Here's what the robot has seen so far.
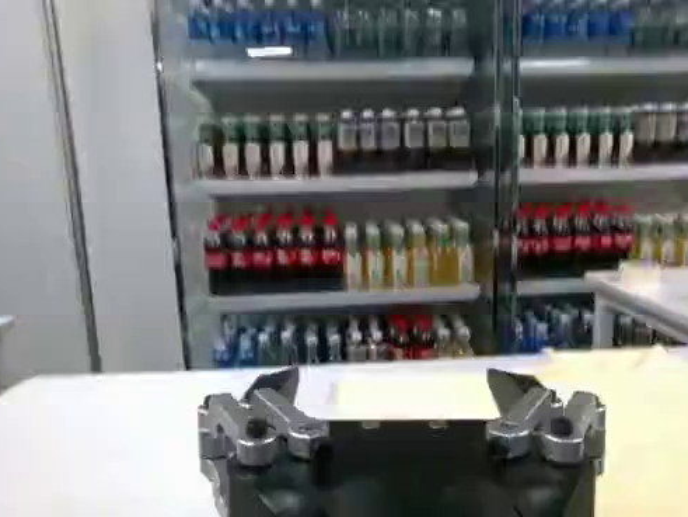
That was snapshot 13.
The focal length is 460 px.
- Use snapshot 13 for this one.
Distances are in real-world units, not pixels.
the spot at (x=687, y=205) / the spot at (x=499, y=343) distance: 3 ft
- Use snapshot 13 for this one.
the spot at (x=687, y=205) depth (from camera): 6 ft
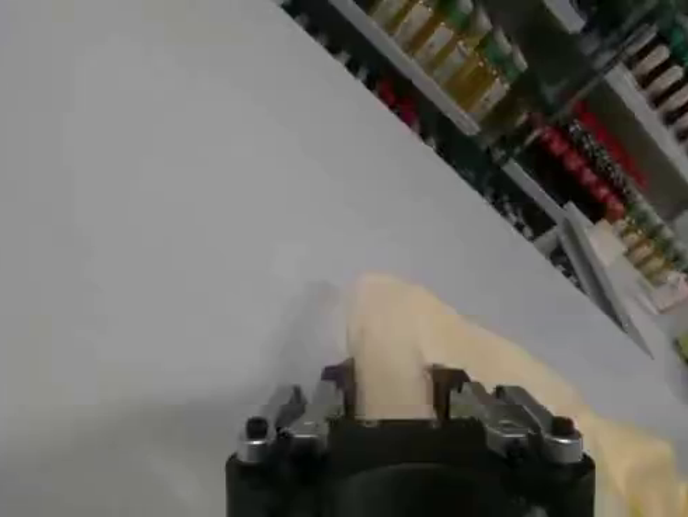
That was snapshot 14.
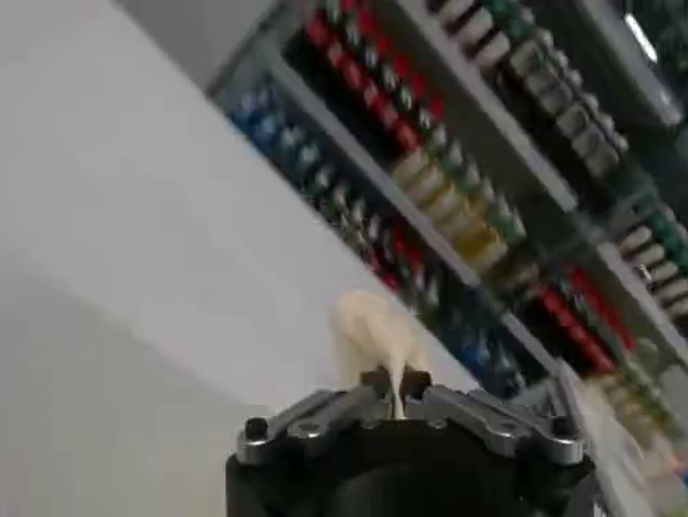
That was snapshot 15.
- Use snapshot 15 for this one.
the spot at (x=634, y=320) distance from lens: 6 ft
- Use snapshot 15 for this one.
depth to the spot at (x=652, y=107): 4 ft
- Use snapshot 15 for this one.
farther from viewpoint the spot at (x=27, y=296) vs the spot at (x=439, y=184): the spot at (x=439, y=184)
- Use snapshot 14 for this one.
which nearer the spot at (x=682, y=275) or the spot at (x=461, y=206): the spot at (x=461, y=206)
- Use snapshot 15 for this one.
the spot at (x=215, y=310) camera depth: 1 ft
